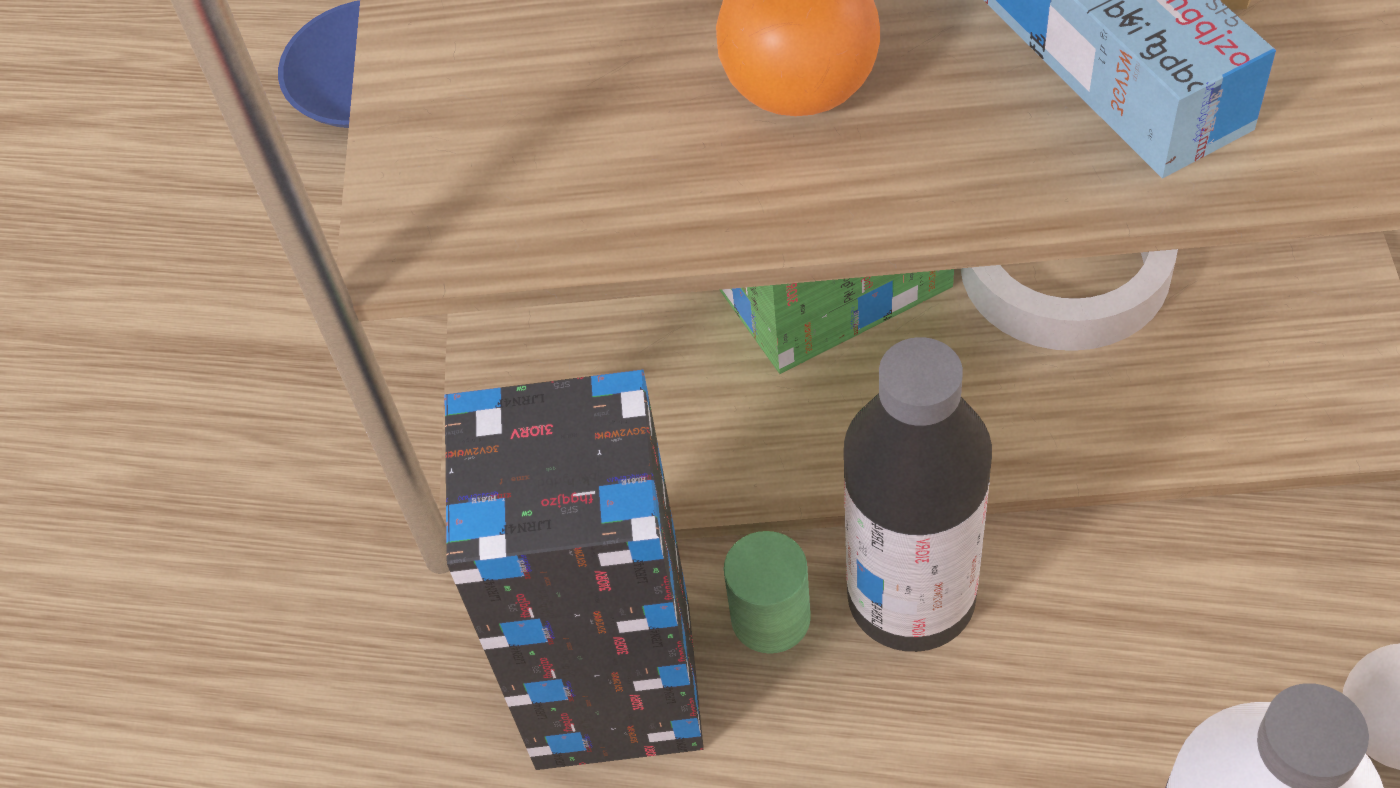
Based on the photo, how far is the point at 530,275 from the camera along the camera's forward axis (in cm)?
63.4

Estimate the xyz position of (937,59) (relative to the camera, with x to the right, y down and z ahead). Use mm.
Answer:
(93, -132, 677)

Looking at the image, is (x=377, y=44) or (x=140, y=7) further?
(x=140, y=7)

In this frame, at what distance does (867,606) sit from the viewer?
28.81 inches

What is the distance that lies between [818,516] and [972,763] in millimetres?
130

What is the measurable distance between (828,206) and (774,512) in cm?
18.8

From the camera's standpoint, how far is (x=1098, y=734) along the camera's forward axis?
72.1 centimetres

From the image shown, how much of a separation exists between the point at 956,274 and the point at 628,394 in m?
0.29

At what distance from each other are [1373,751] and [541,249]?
382 millimetres

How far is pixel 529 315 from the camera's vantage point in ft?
2.81

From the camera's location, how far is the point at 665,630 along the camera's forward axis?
635 millimetres

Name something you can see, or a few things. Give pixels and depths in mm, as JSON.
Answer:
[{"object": "bottle", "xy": [915, 500], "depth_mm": 646}]

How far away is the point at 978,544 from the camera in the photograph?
27.48 inches

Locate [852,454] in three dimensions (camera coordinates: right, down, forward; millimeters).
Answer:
(58, 23, 658)

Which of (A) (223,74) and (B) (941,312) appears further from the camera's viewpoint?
(B) (941,312)

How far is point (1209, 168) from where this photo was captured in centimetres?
63.5

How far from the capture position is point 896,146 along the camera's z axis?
0.65 meters

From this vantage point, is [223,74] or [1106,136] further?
[1106,136]
